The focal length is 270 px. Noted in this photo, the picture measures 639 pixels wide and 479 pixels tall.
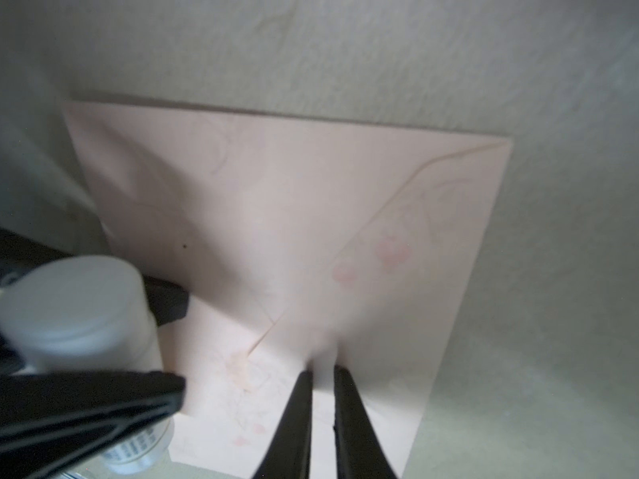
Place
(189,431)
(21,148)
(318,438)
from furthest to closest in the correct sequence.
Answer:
(189,431) > (318,438) > (21,148)

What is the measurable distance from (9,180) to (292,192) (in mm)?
87

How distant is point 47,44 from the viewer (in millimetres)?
61

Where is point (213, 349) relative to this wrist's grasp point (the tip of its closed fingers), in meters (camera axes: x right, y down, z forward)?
(-0.038, -0.013, 0.001)

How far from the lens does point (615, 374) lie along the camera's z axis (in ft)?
0.225

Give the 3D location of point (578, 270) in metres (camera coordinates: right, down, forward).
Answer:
(0.058, 0.006, 0.059)

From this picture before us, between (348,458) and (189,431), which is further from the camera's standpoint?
(189,431)

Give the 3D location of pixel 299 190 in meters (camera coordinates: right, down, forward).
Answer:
(-0.005, -0.011, 0.065)

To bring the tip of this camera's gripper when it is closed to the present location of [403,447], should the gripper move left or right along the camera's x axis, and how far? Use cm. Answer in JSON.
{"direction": "right", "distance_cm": 2.9}

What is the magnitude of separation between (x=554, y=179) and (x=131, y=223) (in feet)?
0.342

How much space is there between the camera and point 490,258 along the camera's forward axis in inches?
2.45

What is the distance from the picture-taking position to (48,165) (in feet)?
0.248

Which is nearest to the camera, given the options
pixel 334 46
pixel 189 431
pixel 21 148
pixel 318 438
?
pixel 334 46

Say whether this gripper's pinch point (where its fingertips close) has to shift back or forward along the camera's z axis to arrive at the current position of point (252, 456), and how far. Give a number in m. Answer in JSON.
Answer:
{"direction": "forward", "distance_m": 0.028}

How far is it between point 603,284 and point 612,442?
0.054 meters

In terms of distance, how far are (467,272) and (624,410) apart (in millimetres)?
60

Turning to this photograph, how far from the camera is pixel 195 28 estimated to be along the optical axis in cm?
5.4

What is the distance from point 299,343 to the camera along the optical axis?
0.085 metres

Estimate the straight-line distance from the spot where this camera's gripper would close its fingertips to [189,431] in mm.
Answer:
75

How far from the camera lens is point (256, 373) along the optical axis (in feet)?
0.315

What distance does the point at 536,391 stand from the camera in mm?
75

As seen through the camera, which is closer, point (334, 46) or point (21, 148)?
point (334, 46)

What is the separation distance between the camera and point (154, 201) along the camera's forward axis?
0.074 meters

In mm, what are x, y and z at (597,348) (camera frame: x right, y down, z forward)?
(70, 25, 66)

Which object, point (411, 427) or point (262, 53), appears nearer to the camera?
point (262, 53)

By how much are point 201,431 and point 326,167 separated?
12.6 cm

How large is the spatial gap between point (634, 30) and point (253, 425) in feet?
0.478
